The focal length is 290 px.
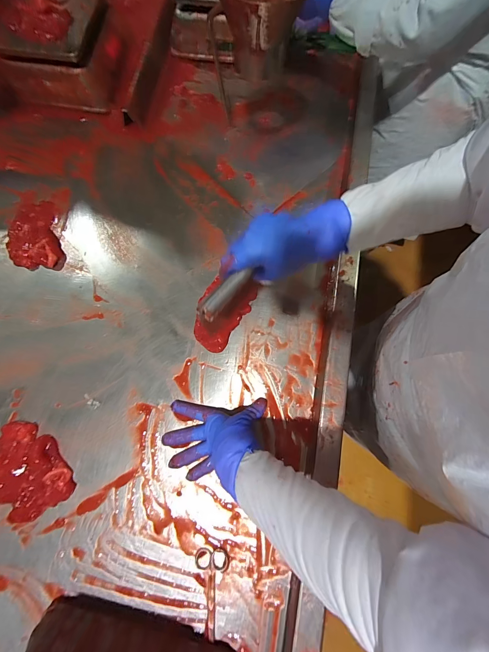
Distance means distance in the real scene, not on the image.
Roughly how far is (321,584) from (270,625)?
31.2cm

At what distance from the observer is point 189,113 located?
25.76 inches

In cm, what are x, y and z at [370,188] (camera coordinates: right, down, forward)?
(15.3, -16.7, 33.8)

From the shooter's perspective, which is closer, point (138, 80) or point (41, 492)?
point (41, 492)

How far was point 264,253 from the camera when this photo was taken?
0.35 m

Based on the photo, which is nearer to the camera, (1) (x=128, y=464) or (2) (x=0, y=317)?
(1) (x=128, y=464)

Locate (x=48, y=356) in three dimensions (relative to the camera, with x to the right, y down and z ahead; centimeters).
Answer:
(-36.7, 5.4, 54.8)

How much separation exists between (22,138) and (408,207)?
83.7 cm

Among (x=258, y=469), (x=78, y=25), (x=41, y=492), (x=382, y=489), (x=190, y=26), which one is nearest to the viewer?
(x=258, y=469)

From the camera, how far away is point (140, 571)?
0.47m

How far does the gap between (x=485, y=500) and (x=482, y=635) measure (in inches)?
2.46

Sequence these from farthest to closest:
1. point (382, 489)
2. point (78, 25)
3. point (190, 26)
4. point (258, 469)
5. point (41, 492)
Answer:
point (382, 489) > point (190, 26) > point (78, 25) > point (41, 492) > point (258, 469)

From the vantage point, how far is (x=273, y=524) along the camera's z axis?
28.6 cm

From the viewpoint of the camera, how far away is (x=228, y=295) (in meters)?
0.37

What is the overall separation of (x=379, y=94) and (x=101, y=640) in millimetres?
1103

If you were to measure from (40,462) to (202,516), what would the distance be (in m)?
0.28

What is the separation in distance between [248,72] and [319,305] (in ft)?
1.33

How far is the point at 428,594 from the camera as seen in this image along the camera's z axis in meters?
0.18

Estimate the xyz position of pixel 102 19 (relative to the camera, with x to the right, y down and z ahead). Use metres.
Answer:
(-0.319, -0.689, 0.607)

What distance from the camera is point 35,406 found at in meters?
0.53

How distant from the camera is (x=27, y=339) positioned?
0.55 meters

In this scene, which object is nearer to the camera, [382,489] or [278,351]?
[278,351]

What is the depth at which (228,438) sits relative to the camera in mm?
397
